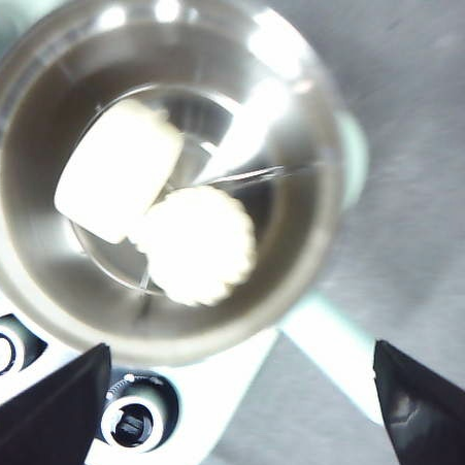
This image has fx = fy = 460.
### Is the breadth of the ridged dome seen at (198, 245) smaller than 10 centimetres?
yes

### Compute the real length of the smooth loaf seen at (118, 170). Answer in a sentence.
It's about 6.3 centimetres long.

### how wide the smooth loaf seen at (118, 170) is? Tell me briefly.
Approximately 3.9 centimetres.

